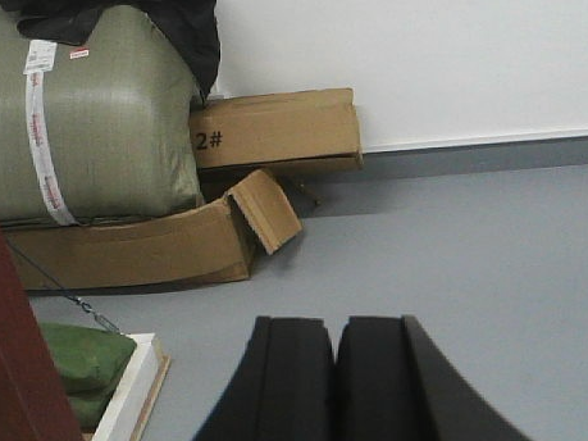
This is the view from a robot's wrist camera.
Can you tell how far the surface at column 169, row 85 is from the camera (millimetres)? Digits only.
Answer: 1700
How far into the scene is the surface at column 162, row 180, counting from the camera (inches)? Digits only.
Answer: 63.1
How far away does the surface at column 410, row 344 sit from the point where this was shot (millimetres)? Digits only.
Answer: 113
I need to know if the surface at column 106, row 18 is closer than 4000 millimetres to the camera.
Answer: Yes
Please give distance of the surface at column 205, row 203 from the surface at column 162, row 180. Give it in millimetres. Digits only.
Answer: 142
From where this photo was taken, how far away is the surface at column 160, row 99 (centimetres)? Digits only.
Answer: 164.6
